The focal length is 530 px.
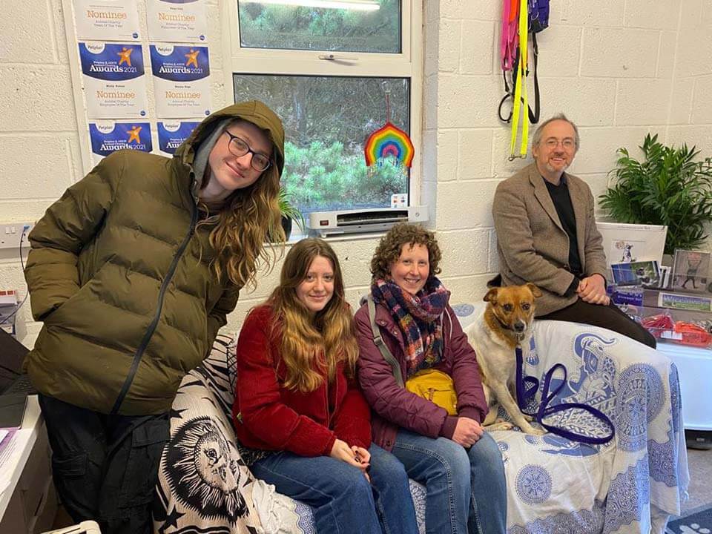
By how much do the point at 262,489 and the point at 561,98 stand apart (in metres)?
2.25

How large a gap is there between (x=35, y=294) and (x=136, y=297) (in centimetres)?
23

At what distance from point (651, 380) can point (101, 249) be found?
1.78m

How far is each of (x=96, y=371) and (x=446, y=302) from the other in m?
1.14

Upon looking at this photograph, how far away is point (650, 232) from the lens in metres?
2.53

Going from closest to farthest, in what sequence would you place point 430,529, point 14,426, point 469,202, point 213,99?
1. point 14,426
2. point 430,529
3. point 213,99
4. point 469,202

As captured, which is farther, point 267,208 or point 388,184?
point 388,184

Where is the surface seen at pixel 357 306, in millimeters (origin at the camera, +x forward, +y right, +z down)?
(2453, 5, 185)

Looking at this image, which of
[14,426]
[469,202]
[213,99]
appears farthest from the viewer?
[469,202]

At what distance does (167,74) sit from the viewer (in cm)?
203

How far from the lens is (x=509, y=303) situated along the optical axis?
197 centimetres

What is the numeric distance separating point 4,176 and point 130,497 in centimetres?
129

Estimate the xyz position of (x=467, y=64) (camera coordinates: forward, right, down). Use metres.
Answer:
(2.42, 0.51, -0.93)

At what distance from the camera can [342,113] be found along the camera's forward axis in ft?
8.15

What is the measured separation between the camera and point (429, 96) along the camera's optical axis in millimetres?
2490

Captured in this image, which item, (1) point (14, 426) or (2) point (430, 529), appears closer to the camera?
(1) point (14, 426)

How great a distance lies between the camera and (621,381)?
73.1 inches

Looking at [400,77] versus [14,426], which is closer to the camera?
[14,426]

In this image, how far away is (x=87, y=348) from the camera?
124 cm

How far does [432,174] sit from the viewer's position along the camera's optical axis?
8.25 ft

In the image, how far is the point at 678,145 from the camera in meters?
2.85

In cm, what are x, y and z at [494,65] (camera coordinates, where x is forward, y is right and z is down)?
(246, 65, -94)

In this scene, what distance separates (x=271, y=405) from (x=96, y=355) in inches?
20.0
